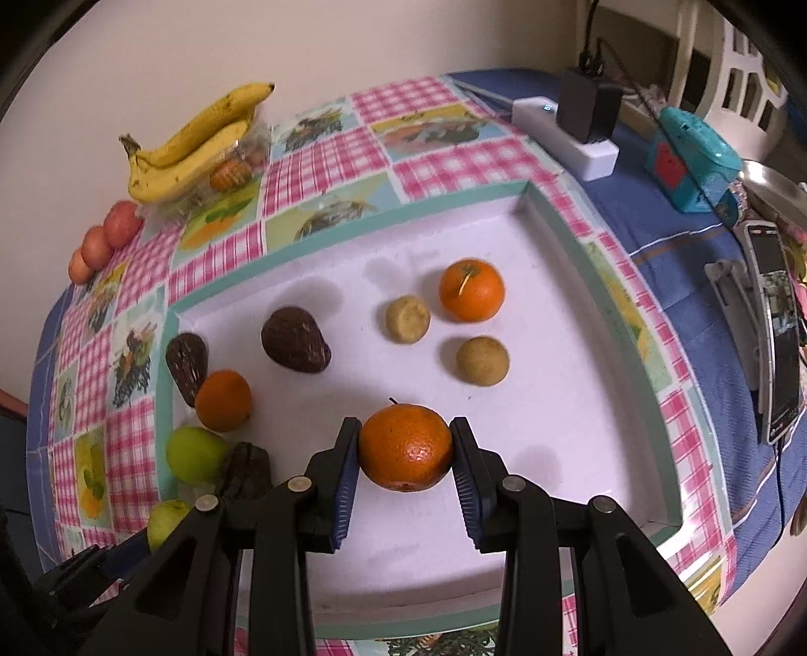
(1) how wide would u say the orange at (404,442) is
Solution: roughly 0.03 m
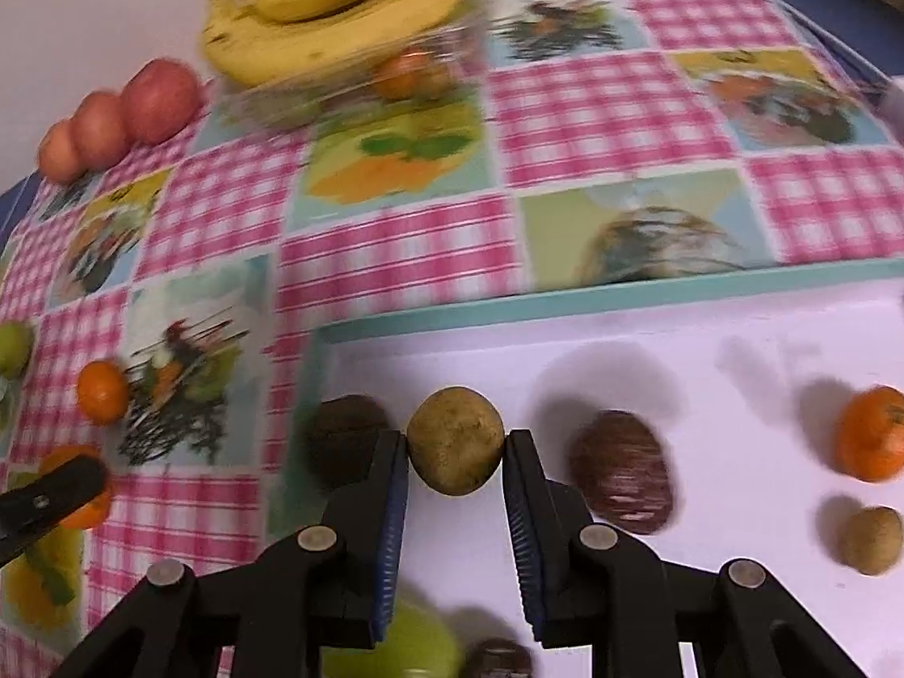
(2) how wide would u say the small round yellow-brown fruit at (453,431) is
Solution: roughly 0.02 m
